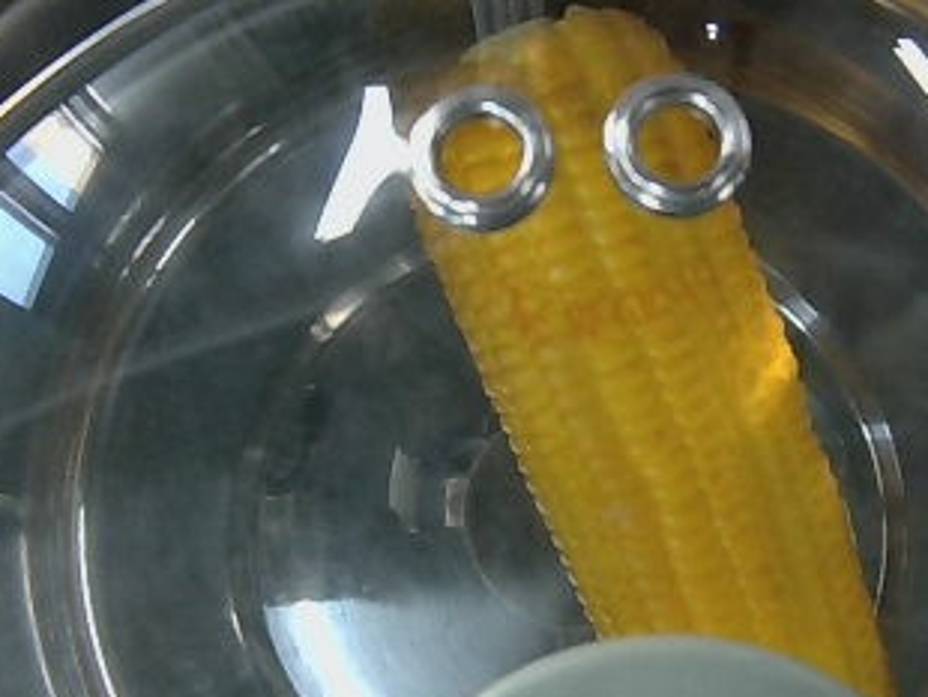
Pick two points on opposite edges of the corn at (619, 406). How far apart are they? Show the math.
True size ≈ 4.8 cm
Edge pixels: (516, 449), (784, 339)
Size in pixels = √((784 − 516)² + (449 − 339)²) = 290 px
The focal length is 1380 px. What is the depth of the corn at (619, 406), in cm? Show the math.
Depth = focal length × true size / size in pixels = 1380 × 4.8 / 290 = 22.8 cm
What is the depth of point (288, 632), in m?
0.28
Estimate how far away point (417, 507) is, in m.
0.28
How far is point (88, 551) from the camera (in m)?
0.25
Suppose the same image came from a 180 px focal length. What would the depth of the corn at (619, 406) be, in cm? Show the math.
Depth = focal length × true size / size in pixels = 180 × 4.8 / 290 = 3.0 cm
